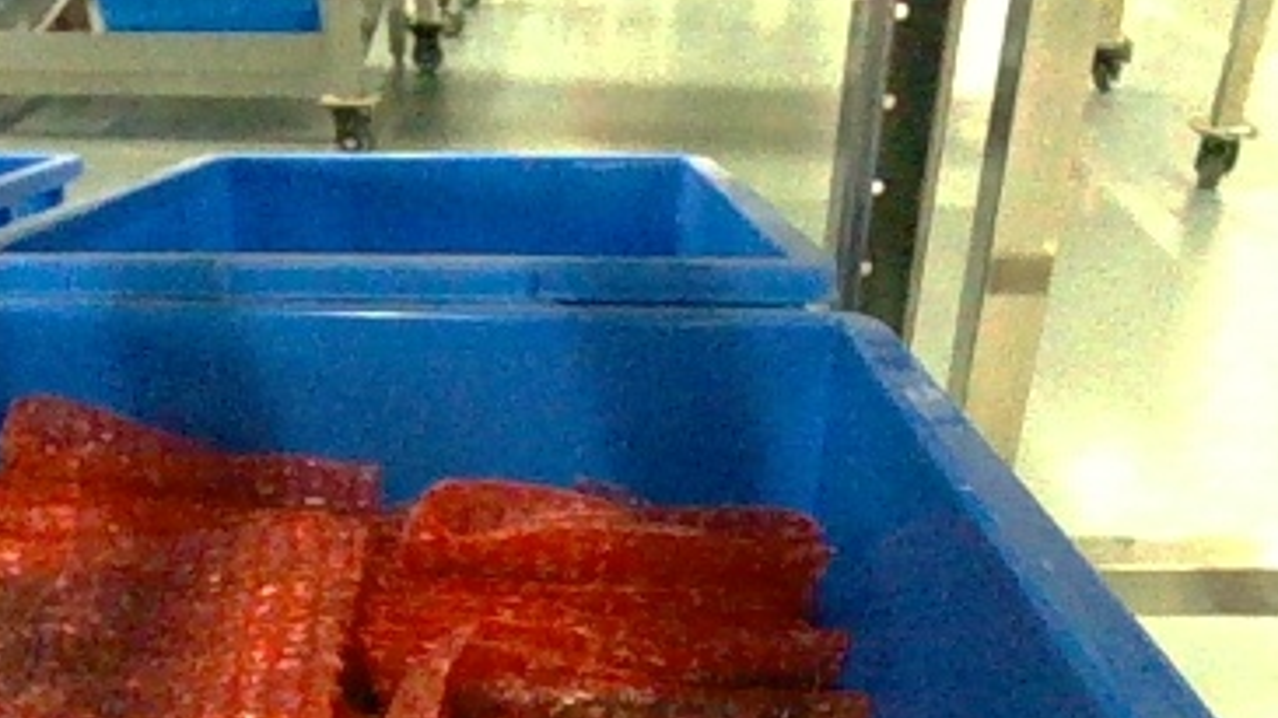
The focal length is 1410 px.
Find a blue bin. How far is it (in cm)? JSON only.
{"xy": [505, 204], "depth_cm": 95.2}
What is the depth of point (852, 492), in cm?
45.5
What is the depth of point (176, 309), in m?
0.516
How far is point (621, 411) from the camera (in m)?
0.522
